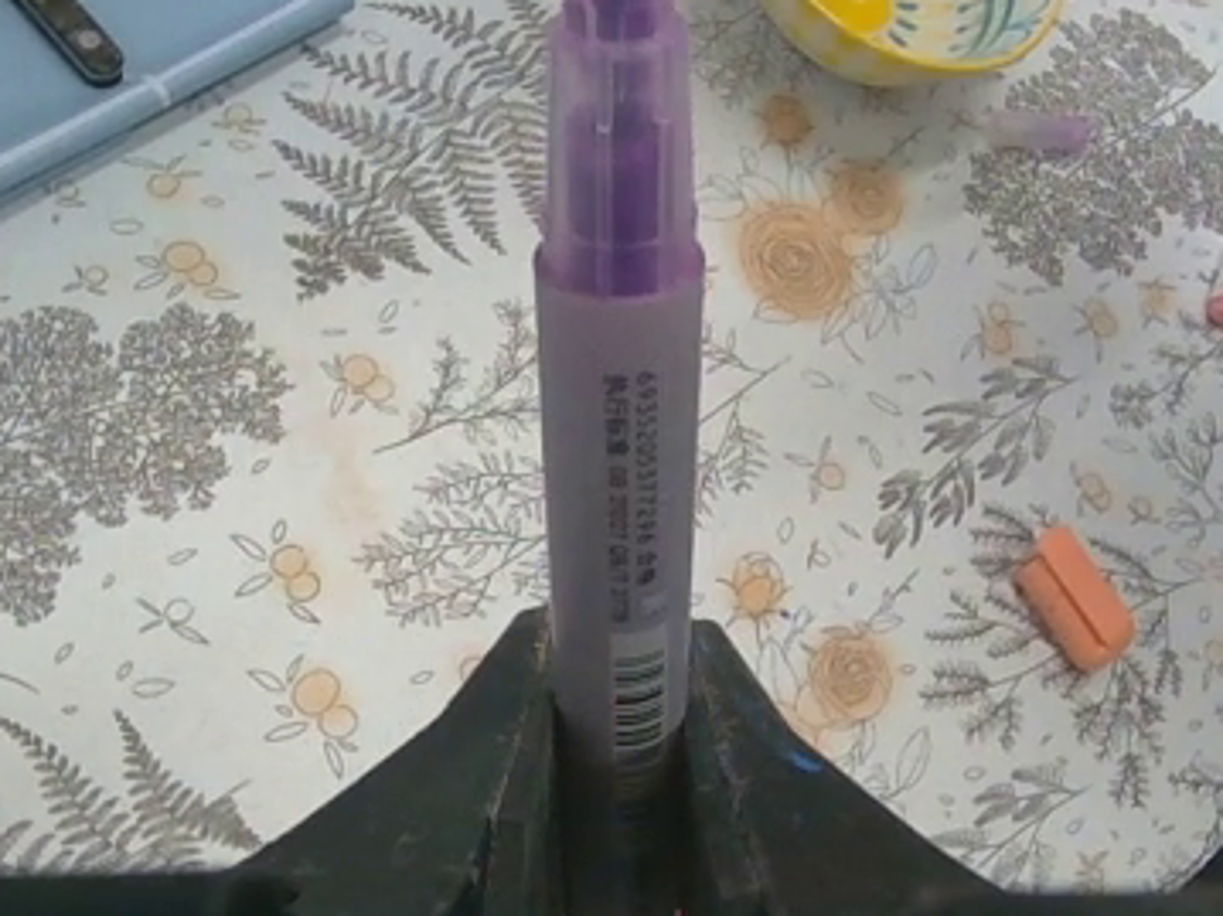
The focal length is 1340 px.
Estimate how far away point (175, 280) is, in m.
0.380
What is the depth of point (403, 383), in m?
0.391
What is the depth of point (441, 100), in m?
0.429
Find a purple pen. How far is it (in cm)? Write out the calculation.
Position in the image: (618, 267)
Opposite edges: (543, 393), (696, 393)
Size in the image = 696 - 543 = 153 px
Real size ≈ 1.0 cm
Depth = focal length · real size / size in the image = 1340 · 1.0 / 153 = 8.8 cm
